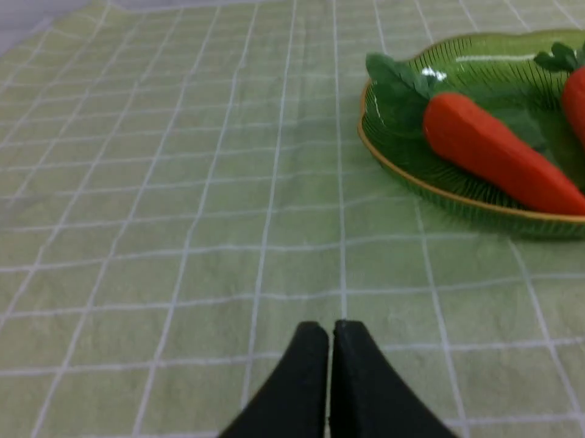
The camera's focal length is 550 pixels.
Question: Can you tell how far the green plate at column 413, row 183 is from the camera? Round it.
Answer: 31 cm.

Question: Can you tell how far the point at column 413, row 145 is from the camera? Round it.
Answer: 40 cm.

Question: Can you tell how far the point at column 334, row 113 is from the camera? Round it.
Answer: 45 cm.

